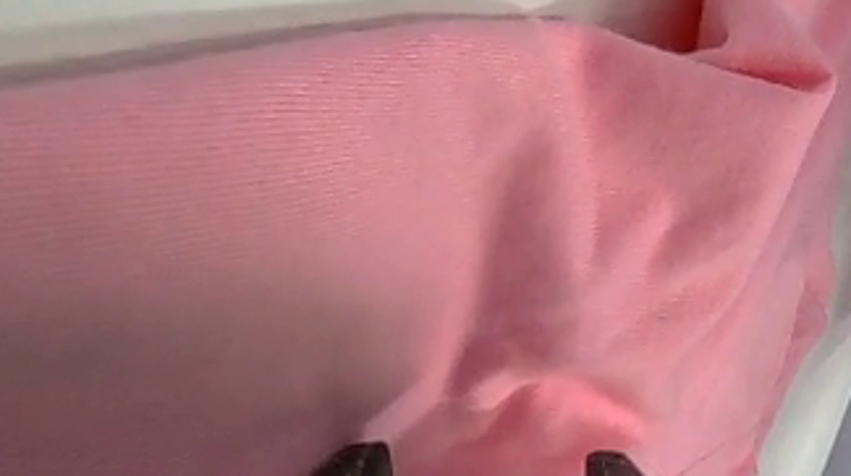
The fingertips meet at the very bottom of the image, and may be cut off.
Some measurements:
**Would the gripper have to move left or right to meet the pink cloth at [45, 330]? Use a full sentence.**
To bring the tool in line with the pink cloth at [45, 330], nudge it left.

